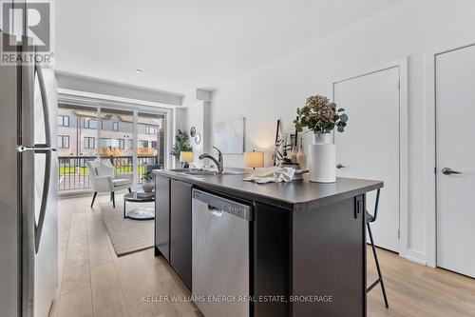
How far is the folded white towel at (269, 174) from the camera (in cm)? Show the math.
Edges: (244, 178), (294, 175)
Actual size ≈ 32.3 cm
Size in pixels = √((294 - 244)² + (178 - 175)²) = 50 px
Focal length ≈ 220 px
Distance = focal length × actual size / size in pixels = 220 × 32.3 / 50 = 142.1 cm
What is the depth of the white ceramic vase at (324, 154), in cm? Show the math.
Edges: (323, 133), (322, 183)
Actual size ≈ 30.8 cm
Size in pixels = √((323 - 322)² + (183 - 133)²) = 50 px
Distance = focal length × actual size / size in pixels = 220 × 30.8 / 50 = 135.5 cm
